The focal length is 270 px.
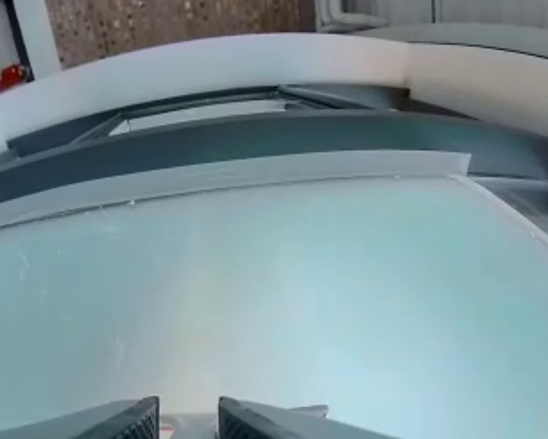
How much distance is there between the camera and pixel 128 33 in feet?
6.327

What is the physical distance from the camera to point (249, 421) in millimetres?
79

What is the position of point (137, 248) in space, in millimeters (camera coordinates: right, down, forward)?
(-185, 36, 334)

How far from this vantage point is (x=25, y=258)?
0.303m

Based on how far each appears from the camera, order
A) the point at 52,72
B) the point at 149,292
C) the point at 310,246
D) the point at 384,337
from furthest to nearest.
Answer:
the point at 52,72
the point at 310,246
the point at 149,292
the point at 384,337

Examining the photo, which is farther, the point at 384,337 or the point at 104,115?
the point at 104,115

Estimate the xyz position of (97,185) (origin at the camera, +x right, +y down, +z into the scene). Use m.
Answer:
(-0.321, -0.075, 0.434)

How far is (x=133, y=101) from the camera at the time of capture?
1219mm

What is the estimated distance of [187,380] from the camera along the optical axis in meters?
0.180

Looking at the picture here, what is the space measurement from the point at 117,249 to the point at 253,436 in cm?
33.2

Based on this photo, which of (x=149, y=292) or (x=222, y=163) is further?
(x=222, y=163)

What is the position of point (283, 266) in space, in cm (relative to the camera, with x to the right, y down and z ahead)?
(1.2, 5.3, 31.4)

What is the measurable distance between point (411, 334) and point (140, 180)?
46.4 centimetres

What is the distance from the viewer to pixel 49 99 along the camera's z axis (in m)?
1.067

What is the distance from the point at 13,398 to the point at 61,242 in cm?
27.4

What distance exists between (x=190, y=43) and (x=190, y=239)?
1.237m

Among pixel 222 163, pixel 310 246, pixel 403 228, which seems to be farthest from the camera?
pixel 222 163

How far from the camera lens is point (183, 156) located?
458 millimetres

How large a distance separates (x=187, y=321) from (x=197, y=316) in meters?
0.012

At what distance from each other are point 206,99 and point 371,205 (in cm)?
109.9

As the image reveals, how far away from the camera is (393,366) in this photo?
0.208 metres

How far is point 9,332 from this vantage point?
18.6cm
